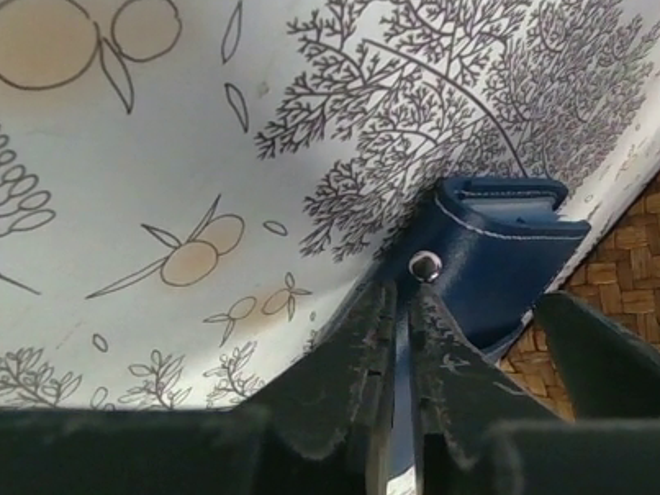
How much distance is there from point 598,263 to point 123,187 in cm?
23.8

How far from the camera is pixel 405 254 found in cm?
15.5

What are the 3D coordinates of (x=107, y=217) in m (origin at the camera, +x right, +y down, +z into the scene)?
(-0.028, -0.004, 0.093)

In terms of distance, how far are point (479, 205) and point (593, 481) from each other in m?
0.127

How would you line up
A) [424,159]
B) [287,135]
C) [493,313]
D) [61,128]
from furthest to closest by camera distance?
1. [493,313]
2. [424,159]
3. [287,135]
4. [61,128]

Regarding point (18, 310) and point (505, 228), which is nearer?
point (18, 310)

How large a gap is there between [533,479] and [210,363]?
109mm

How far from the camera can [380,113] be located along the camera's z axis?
0.382 feet

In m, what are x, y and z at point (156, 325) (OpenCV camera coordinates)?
(-0.027, 0.012, 0.118)

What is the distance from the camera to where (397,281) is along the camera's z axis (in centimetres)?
15.6

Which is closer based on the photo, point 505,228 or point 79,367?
point 79,367

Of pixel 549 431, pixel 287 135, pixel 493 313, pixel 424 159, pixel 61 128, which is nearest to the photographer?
pixel 549 431

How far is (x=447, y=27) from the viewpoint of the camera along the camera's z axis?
11.1cm

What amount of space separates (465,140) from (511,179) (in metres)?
0.026

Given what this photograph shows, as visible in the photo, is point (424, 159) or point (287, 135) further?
point (424, 159)

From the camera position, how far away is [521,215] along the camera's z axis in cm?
16.6

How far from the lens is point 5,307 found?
3.68 inches

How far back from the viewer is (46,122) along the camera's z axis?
77 millimetres

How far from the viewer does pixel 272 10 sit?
8.6cm

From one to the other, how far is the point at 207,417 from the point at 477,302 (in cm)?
14.0

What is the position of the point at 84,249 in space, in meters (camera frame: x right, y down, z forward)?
(-0.031, 0.000, 0.095)

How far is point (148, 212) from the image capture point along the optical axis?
0.097 m

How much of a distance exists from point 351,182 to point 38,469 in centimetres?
9.5
